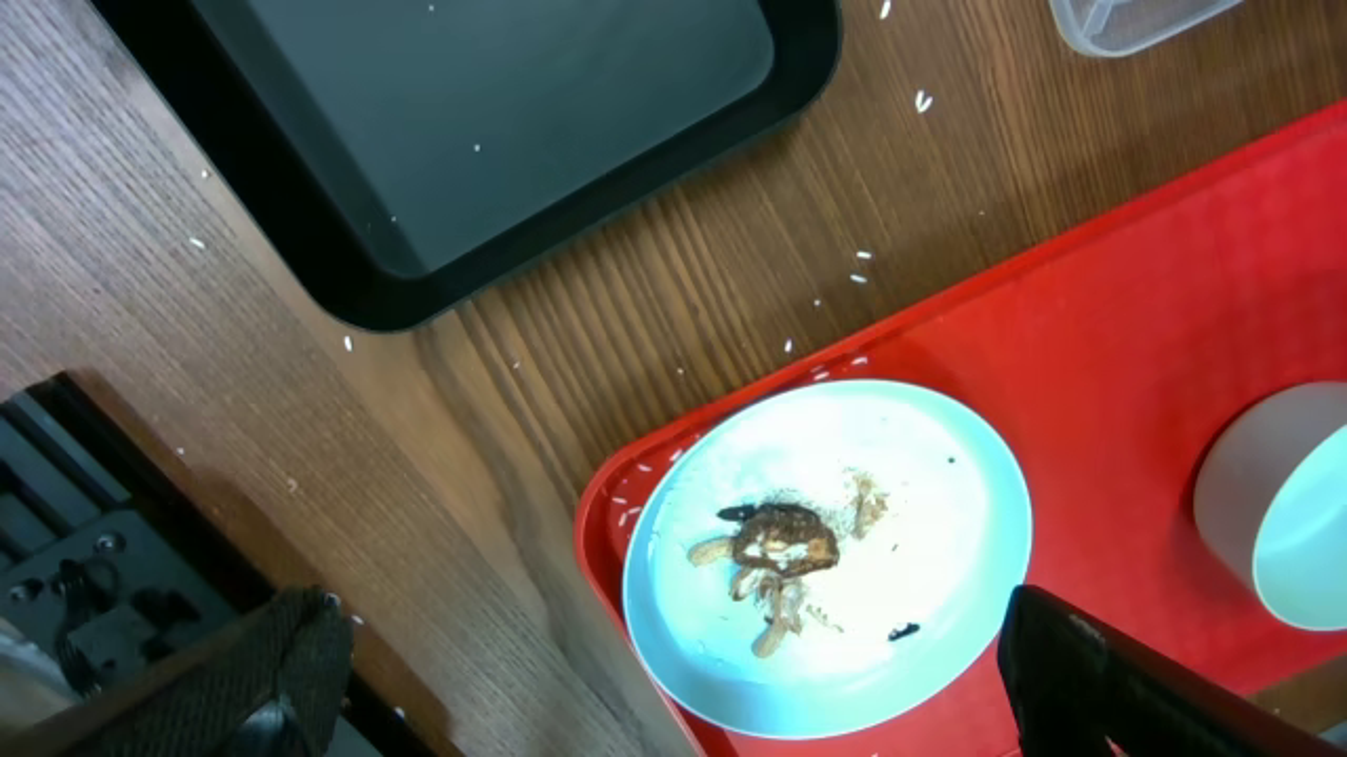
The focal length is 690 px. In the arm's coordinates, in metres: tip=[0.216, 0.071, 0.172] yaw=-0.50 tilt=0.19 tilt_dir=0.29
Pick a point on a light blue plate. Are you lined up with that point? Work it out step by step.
Light blue plate: at (838, 682)
Going straight down, the gripper lands at: (610, 315)
Offset right in the image: about 0.108 m
Offset up in the image: about -0.186 m
Image right, in the arm's axes = (cos(yaw), sin(yaw)) = (cos(-0.50), sin(-0.50)) = (0.878, -0.479)
Image up, in the arm's axes = (-sin(yaw), cos(yaw)) = (0.479, 0.878)
Move = offset right * image right + offset up * image up = 0.108 * (0.878, -0.479) + (-0.186) * (0.479, 0.878) = (0.006, -0.215) m
New position = tip + move = (0.216, 0.071) + (0.006, -0.215) = (0.222, -0.144) m
Distance to move = sqrt(0.006^2 + (-0.215)^2) = 0.215 m
Lined up (within 0.02 m)? 0.215 >= 0.02, so no
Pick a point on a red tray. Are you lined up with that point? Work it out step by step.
Red tray: at (1162, 316)
Going straight down, the gripper lands at: (610, 315)
Offset right in the image: about 0.245 m
Offset up in the image: about -0.004 m
Image right, in the arm's axes = (cos(yaw), sin(yaw)) = (cos(-0.50), sin(-0.50)) = (0.878, -0.479)
Image up, in the arm's axes = (-sin(yaw), cos(yaw)) = (0.479, 0.878)
Move = offset right * image right + offset up * image up = 0.245 * (0.878, -0.479) + (-0.004) * (0.479, 0.878) = (0.213, -0.121) m
New position = tip + move = (0.216, 0.071) + (0.213, -0.121) = (0.429, -0.050) m
Distance to move = sqrt(0.213^2 + (-0.121)^2) = 0.245 m
Lined up (within 0.02 m)? 0.245 >= 0.02, so no
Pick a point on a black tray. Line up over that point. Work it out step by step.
Black tray: at (386, 272)
Going straight down, the gripper lands at: (610, 315)
Offset right in the image: about -0.081 m
Offset up in the image: about 0.019 m
Image right, in the arm's axes = (cos(yaw), sin(yaw)) = (cos(-0.50), sin(-0.50)) = (0.878, -0.479)
Image up, in the arm's axes = (-sin(yaw), cos(yaw)) = (0.479, 0.878)
Move = offset right * image right + offset up * image up = -0.081 * (0.878, -0.479) + 0.019 * (0.479, 0.878) = (-0.062, 0.055) m
New position = tip + move = (0.216, 0.071) + (-0.062, 0.055) = (0.154, 0.126) m
Distance to move = sqrt((-0.062)^2 + 0.055^2) = 0.083 m
Lined up already (within 0.02 m)? 0.083 >= 0.02, so no
